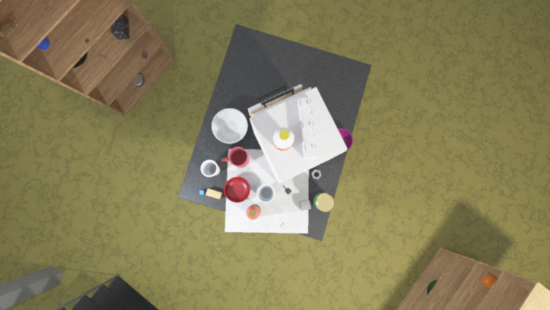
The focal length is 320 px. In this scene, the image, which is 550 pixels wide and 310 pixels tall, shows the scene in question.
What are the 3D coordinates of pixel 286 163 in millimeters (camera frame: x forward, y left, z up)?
(1060, -41, -30)

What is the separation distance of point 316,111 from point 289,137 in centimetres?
21.7

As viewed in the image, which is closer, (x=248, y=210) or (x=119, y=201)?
(x=248, y=210)

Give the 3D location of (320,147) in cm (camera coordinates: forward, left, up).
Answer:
(106.7, -15.4, 2.5)

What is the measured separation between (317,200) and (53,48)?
1464 millimetres

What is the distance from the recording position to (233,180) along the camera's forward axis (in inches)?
53.99

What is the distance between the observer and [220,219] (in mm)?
2177

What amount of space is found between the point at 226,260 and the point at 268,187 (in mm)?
1033

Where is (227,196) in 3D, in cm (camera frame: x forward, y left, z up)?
(135.8, 20.1, -17.7)

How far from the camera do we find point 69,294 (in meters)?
2.118

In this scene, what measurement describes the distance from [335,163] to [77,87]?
4.837ft

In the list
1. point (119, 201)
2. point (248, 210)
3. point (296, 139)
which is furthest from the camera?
point (119, 201)

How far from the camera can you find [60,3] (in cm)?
134.3

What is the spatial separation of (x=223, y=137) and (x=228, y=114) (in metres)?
0.106

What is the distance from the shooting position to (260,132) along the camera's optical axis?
42.16 inches

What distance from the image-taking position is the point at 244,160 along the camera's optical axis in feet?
4.567

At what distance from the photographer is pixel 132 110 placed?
225.4cm

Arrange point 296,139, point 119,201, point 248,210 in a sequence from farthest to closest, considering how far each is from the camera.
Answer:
1. point 119,201
2. point 248,210
3. point 296,139

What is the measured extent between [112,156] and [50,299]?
1011 millimetres

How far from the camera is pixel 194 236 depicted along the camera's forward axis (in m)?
2.164

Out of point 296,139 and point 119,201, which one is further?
point 119,201

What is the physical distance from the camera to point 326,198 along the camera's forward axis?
1272 mm
